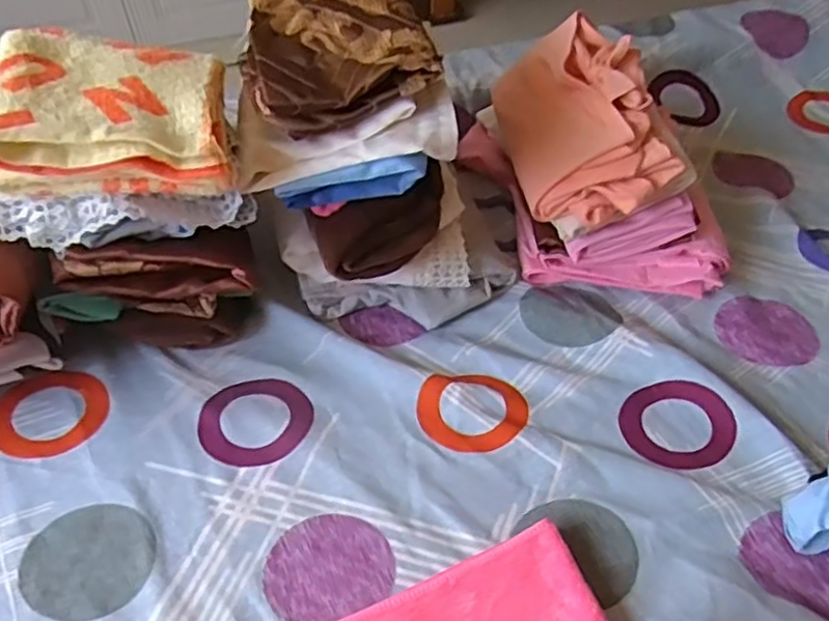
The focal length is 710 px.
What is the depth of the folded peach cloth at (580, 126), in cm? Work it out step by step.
Opposite edges: (545, 35), (631, 215)
Physical size ≈ 19.7 cm
Apparent size = √((631 − 545)² + (215 − 35)²) = 199 px
Distance from the camera = focal length × physical size / apparent size = 710 × 19.7 / 199 = 70.3 cm
